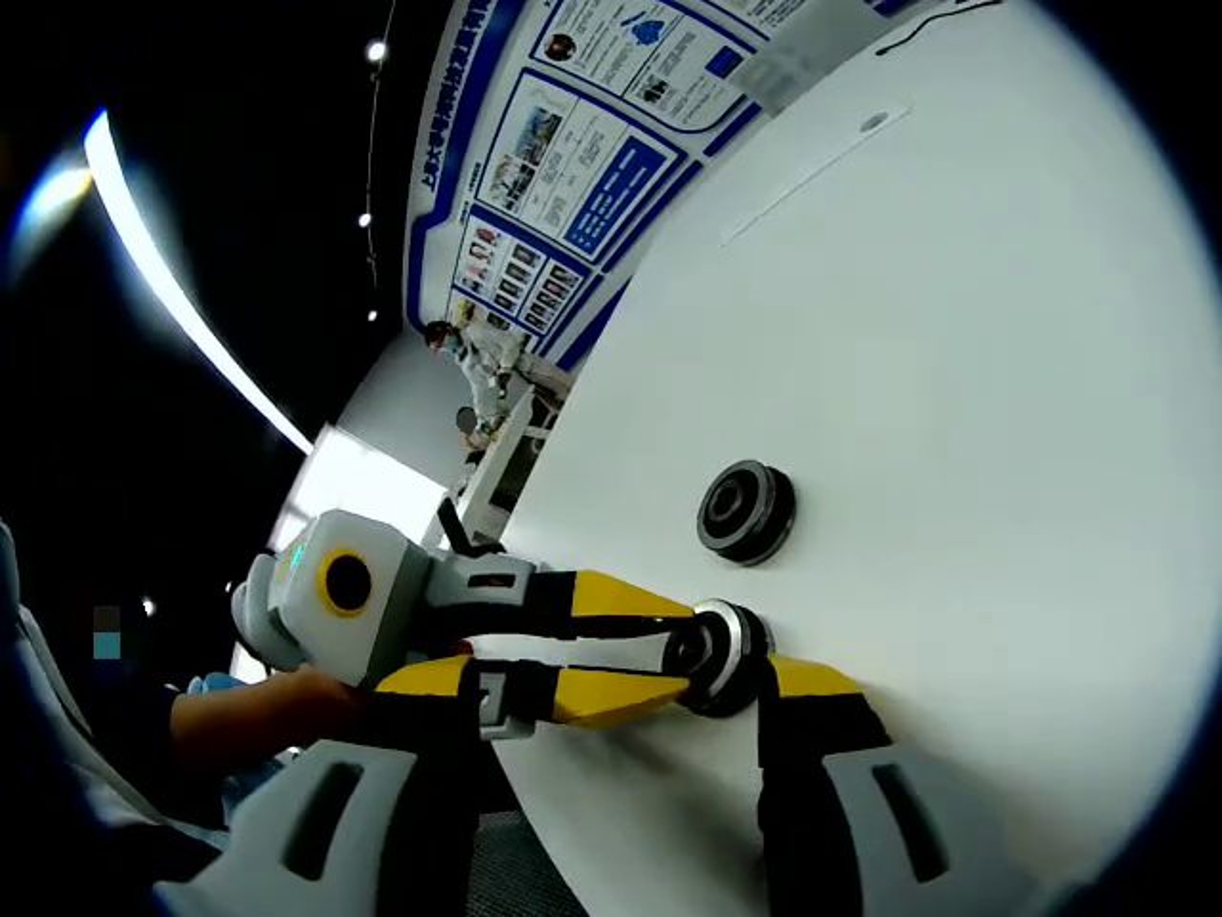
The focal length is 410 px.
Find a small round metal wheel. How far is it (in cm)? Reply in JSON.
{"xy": [749, 507], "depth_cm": 15.0}
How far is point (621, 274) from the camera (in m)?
2.585
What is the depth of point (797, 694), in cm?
7.3
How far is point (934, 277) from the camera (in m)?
0.124
